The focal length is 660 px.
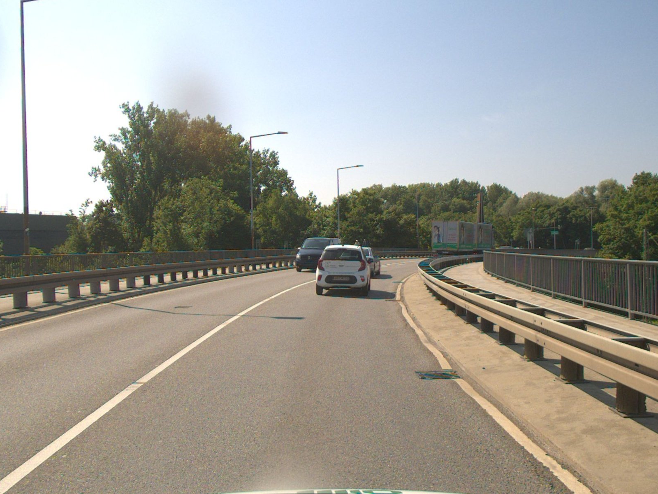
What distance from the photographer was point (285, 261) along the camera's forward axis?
42.9 m

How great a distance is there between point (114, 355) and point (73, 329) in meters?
3.08

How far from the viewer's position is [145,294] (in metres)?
18.9

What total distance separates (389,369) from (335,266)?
11438mm

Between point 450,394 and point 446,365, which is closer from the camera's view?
point 450,394

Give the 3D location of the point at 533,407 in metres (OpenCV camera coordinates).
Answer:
(1.83, 1.37, 6.00)

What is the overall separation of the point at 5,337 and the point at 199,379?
4.80m

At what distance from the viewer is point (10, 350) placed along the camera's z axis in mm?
9263

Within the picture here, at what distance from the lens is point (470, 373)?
26.1ft

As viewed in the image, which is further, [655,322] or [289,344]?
[655,322]

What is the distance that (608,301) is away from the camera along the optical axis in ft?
42.3

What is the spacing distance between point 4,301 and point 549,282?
1337 cm

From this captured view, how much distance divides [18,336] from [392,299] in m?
10.9

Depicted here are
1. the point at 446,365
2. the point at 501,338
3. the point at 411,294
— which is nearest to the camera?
the point at 446,365

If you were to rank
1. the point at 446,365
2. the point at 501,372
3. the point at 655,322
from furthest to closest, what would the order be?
the point at 655,322, the point at 446,365, the point at 501,372

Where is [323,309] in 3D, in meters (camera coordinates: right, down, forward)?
(-0.14, 1.39, 15.43)

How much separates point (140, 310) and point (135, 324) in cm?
239

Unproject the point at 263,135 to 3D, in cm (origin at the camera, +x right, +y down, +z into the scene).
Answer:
(-452, -732, 4564)

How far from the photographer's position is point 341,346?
9891mm

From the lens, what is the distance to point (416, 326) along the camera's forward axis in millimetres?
12320

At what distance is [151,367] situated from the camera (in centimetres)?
804

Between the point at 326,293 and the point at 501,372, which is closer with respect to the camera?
the point at 501,372

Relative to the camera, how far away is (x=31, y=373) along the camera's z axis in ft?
24.6
